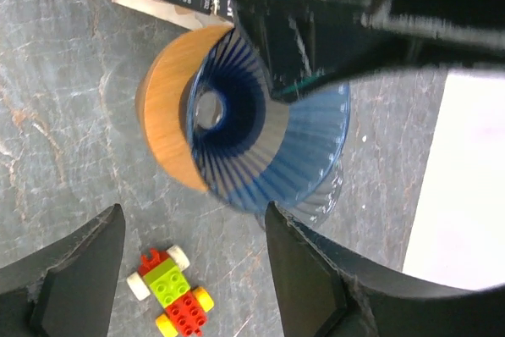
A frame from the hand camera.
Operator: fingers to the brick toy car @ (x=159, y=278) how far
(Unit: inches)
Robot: 8.3 in away.
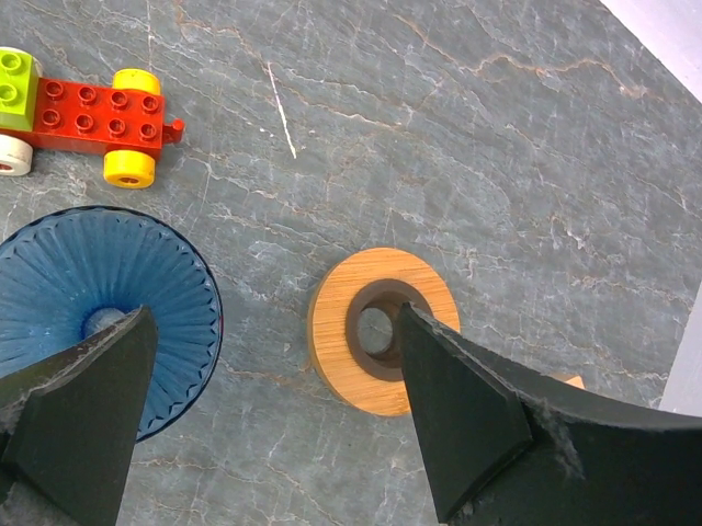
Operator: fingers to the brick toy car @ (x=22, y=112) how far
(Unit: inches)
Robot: 6.4 in away.
